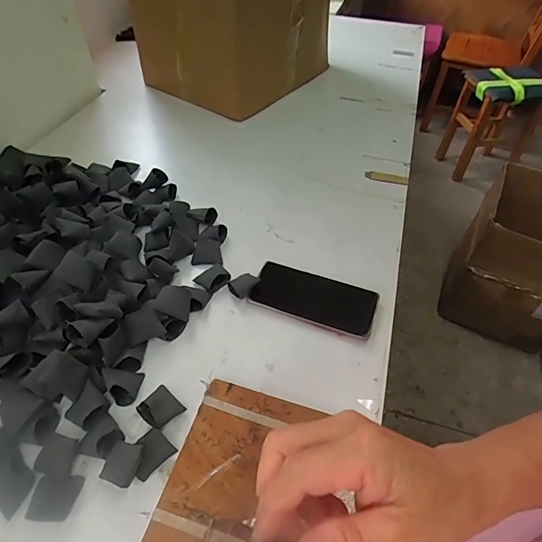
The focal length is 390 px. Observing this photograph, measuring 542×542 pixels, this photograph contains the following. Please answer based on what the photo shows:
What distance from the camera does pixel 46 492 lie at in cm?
36.1

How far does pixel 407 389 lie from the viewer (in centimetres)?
125.9

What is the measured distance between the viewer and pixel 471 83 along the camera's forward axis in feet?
5.512

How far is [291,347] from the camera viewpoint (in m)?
0.474

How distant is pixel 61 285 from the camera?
1.494 feet

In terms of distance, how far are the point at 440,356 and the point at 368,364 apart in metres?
1.034

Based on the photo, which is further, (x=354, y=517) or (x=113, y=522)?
(x=113, y=522)

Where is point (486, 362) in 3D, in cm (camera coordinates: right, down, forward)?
(75.1, 31.8, 135.2)

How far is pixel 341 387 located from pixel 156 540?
23.1 centimetres

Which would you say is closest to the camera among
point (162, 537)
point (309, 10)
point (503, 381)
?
point (162, 537)

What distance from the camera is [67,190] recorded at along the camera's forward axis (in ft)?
1.908

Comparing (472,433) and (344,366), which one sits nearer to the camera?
(344,366)

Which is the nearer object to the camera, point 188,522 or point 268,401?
point 188,522

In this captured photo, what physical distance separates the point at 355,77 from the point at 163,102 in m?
0.457

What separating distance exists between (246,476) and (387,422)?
958 mm

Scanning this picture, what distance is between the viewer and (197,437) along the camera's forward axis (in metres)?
0.389

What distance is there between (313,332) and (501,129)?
6.641 feet

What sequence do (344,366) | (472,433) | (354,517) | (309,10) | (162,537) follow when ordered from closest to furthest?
(354,517) < (162,537) < (344,366) < (309,10) < (472,433)

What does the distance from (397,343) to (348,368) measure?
0.979m

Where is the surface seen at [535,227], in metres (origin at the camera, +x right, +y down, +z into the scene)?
(0.936, -0.155, 1.376)

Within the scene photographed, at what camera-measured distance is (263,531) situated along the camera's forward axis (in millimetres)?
182

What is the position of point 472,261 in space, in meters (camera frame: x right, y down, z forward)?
(0.630, -0.030, 1.215)

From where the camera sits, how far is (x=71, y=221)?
0.536 meters
